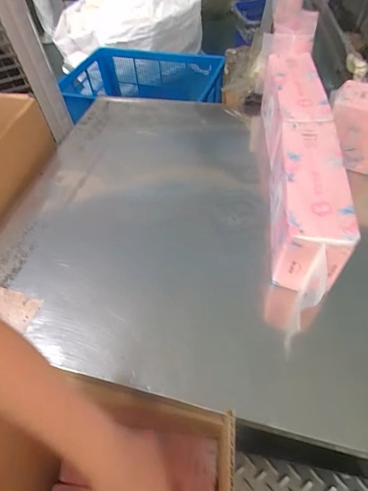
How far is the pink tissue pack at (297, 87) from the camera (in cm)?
63.1
